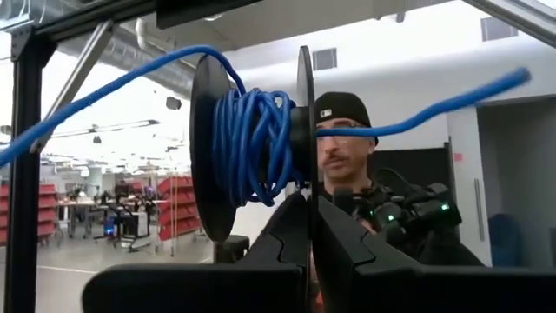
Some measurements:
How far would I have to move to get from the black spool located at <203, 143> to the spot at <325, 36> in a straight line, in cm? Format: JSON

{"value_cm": 353.3}

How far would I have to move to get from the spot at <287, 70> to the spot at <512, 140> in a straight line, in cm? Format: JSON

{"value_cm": 251.7}

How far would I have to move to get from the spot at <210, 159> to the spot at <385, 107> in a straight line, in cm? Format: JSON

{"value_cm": 323.6}

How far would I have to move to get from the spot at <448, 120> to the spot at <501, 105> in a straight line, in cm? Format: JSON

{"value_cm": 53.2}

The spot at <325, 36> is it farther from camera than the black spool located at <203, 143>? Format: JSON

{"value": true}

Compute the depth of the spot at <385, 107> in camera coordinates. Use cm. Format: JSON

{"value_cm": 306.5}

